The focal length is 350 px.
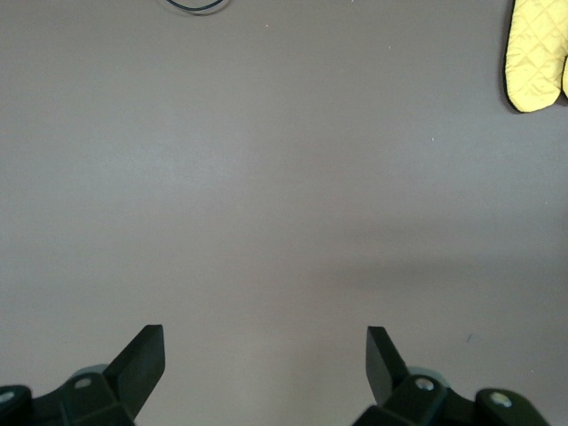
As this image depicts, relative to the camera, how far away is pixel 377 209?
2.059 ft

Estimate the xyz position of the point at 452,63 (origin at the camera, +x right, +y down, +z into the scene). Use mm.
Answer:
(295, -273, 608)

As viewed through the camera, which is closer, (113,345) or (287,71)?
(287,71)

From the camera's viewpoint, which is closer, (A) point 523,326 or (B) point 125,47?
(B) point 125,47

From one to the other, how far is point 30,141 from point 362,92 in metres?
0.61

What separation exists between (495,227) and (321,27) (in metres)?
0.48

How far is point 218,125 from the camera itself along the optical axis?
0.62m

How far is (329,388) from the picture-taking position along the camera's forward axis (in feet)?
2.15

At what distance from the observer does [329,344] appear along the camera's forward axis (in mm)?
648

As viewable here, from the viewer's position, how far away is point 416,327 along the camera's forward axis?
645 millimetres

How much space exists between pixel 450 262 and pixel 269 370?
1.300 feet

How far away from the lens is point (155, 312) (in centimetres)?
64.3

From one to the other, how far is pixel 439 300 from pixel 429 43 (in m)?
0.47

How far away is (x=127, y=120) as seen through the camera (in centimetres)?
61.6

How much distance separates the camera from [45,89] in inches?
24.08

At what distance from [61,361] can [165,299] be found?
237 mm

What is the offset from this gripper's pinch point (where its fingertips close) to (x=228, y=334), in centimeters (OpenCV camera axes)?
(-9.9, 15.9, 48.2)

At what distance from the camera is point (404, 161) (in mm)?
621

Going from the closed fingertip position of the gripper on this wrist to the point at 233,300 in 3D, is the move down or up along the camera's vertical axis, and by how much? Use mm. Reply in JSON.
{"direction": "down", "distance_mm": 94}

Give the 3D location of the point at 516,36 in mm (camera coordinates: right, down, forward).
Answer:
(400, -314, 594)

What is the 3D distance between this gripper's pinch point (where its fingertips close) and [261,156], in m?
0.49

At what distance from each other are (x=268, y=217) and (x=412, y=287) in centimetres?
29.8

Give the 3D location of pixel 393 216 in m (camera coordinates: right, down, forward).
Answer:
(0.195, 0.000, 0.629)

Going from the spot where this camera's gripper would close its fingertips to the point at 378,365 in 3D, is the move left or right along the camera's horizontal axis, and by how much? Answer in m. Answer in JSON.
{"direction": "right", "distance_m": 0.045}
